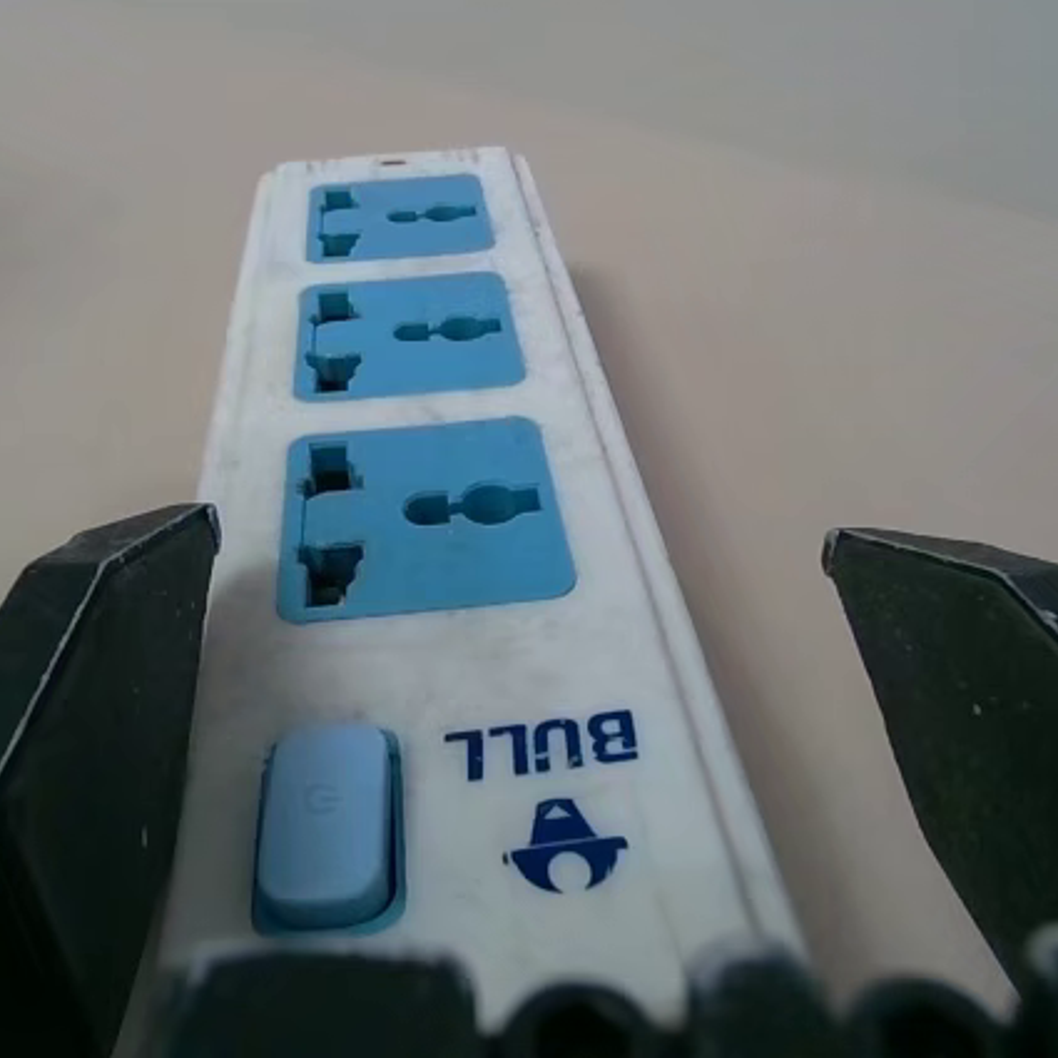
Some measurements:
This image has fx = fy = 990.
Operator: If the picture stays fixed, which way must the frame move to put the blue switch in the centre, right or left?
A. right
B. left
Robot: B.
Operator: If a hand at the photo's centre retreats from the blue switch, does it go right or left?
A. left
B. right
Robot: B.
